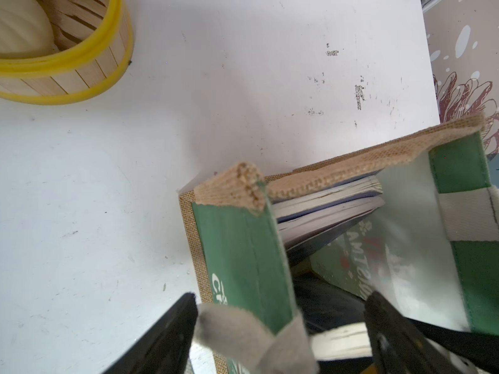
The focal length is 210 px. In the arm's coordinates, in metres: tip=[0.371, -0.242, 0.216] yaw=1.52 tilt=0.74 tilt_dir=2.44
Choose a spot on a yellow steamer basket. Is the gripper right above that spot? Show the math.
Yellow steamer basket: at (65, 77)
Going straight down, the gripper lands at: (204, 239)
Error right in the image ≈ -0.128 m
Error up in the image ≈ 0.147 m
Image right, in the arm's axes = (cos(yaw), sin(yaw)) = (cos(1.52), sin(1.52)) = (0.051, 0.999)
Image up, in the arm's axes = (-sin(yaw), cos(yaw)) = (-0.999, 0.051)
Move = error right × image right + error up × image up = -0.128 × (0.051, 0.999) + 0.147 × (-0.999, 0.051) = (-0.153, -0.120) m
New position = tip + move = (0.371, -0.242) + (-0.153, -0.120) = (0.218, -0.362) m
Length of the move = √((-0.153)² + (-0.120)²) = 0.194 m
Lined up (within 0.02 m)? 0.194 ≥ 0.02, so no
